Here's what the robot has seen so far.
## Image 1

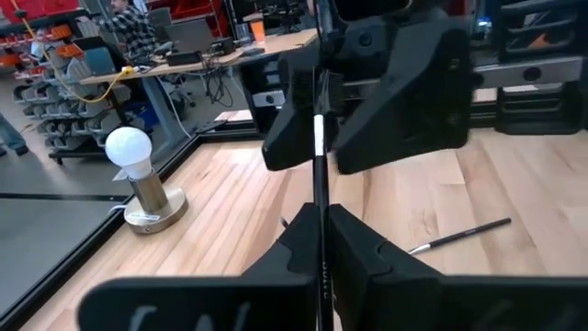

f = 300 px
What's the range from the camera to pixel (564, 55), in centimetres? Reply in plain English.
It's 12.5 centimeters away.

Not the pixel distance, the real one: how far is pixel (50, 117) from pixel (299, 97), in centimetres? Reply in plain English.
About 321.8 centimeters, straight-line.

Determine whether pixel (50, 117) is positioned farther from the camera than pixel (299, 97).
yes

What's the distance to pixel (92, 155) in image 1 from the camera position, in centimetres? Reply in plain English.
Estimated at 277.3 centimeters.

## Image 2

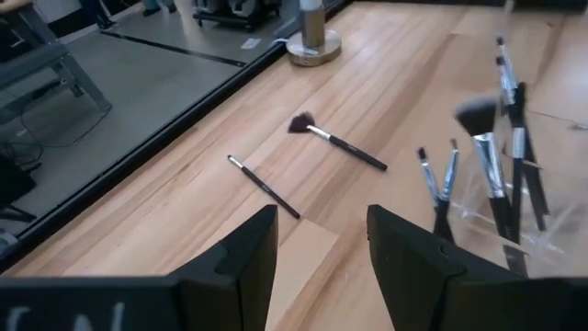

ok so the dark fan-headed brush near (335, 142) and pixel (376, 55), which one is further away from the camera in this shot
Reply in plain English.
pixel (376, 55)

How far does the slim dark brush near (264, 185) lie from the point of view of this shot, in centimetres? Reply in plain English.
Roughly 34.1 centimeters from the viewpoint.

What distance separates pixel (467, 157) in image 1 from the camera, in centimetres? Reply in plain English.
46.3 centimeters or so.

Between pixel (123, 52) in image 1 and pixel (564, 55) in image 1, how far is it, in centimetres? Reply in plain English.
Around 274.1 centimeters.

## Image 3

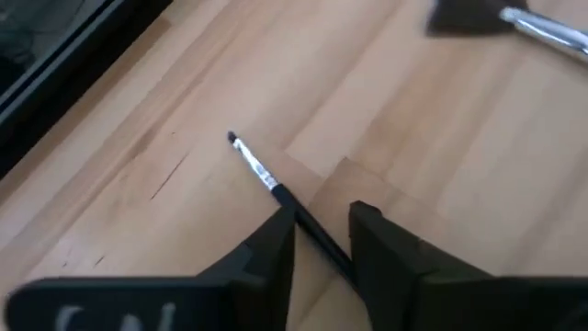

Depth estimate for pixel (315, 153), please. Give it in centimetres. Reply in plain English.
Roughly 8.9 centimeters from the viewpoint.

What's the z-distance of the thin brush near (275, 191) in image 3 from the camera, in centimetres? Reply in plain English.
Looks like 8.9 centimeters.

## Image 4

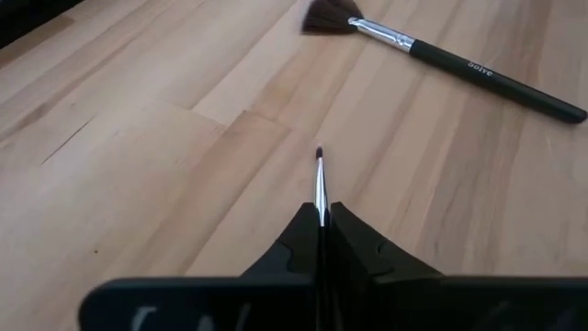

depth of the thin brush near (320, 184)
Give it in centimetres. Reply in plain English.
That's 9.6 centimeters.

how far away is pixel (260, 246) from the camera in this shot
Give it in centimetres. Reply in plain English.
8.6 centimeters or so.

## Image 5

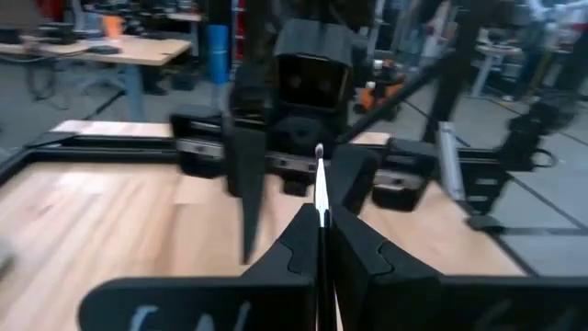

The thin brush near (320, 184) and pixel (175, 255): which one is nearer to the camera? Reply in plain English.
That's the thin brush near (320, 184).

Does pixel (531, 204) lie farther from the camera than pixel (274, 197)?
yes

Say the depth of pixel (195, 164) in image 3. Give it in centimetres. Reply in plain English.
10.2 centimeters or so.

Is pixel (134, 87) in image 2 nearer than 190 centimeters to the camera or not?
no

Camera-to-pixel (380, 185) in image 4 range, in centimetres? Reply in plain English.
Maybe 9.5 centimeters.

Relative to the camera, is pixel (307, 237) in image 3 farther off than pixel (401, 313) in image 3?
yes

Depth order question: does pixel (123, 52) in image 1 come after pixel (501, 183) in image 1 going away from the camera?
yes

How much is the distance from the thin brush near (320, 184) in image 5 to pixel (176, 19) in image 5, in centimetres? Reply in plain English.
Around 362.4 centimeters.

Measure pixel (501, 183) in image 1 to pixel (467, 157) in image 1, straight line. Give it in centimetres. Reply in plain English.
It comes to 7.3 centimeters.

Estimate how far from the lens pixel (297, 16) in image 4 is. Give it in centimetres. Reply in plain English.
Close to 13.8 centimeters.

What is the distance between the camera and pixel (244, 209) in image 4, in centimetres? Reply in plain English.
9.1 centimeters or so.

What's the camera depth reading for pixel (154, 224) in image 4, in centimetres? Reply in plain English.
Roughly 9.0 centimeters from the viewpoint.

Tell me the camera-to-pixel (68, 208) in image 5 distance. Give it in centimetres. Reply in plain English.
40.8 centimeters.

